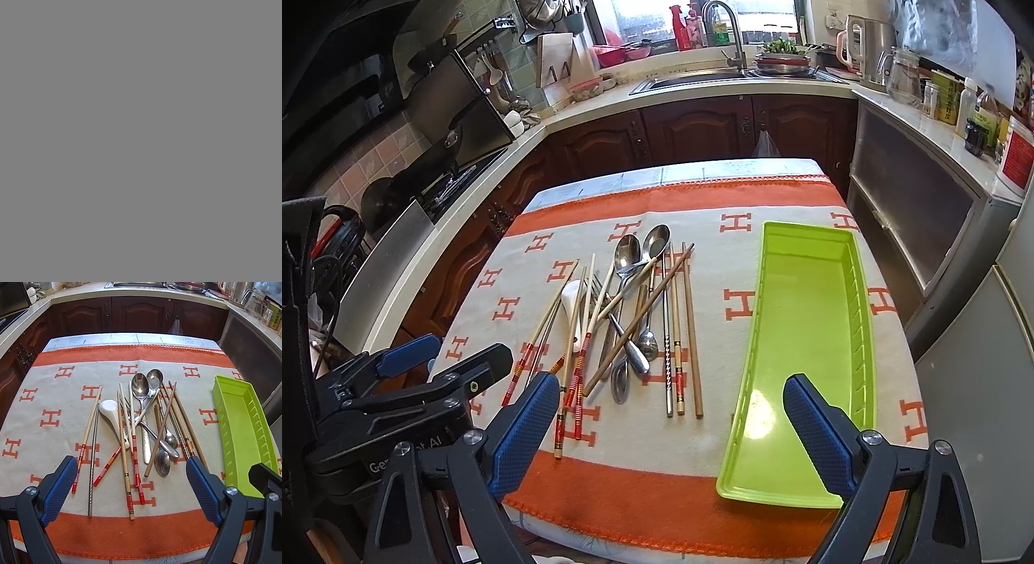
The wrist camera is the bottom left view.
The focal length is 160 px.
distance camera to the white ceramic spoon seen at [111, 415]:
0.30 m
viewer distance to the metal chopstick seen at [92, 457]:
0.27 m
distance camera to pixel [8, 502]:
0.06 m
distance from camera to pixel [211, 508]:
0.08 m
